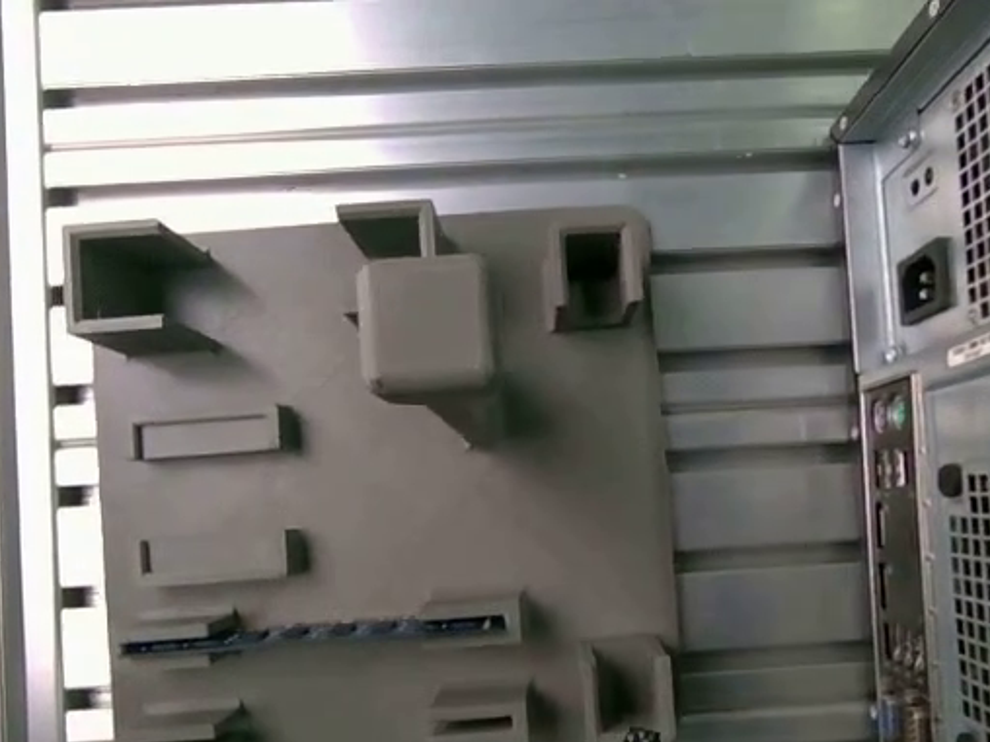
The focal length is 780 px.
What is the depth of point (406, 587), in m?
0.29
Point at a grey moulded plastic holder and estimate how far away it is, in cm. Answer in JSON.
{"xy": [123, 263], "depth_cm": 28.3}
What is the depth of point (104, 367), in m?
0.30
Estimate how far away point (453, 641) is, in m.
0.27
